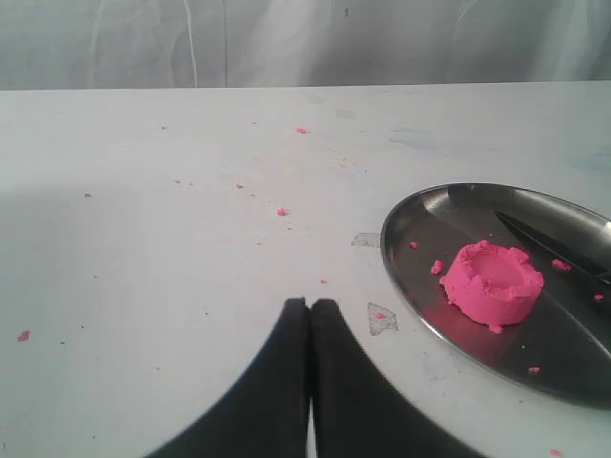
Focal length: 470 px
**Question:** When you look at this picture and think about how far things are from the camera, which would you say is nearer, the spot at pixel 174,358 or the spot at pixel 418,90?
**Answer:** the spot at pixel 174,358

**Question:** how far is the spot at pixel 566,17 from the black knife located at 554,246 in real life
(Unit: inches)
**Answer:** 23.2 inches

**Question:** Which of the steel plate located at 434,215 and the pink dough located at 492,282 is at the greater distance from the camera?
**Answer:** the steel plate

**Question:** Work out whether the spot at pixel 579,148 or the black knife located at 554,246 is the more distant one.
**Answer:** the spot at pixel 579,148

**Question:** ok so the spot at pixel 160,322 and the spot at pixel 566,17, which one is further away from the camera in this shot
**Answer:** the spot at pixel 566,17

